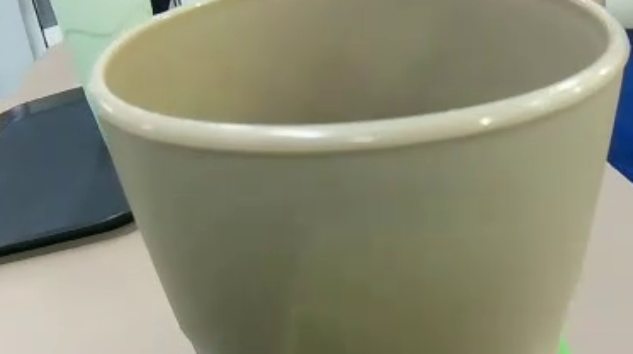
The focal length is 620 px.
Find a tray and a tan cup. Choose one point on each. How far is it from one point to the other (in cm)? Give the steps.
Tray: pixel (33, 185), depth ≈ 47.5 cm
Tan cup: pixel (360, 156), depth ≈ 5.9 cm
Gap in the image plane ≈ 29.2 cm
Depth gap = 47.5 - 5.9 = 41.6 cm
Total distance = sqrt(gap in the image plane^2 + depth gap^2) = sqrt(29.2^2 + 41.6^2) = 50.8 cm
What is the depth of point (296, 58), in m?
0.12
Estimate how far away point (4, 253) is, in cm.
38.0
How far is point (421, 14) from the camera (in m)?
0.12
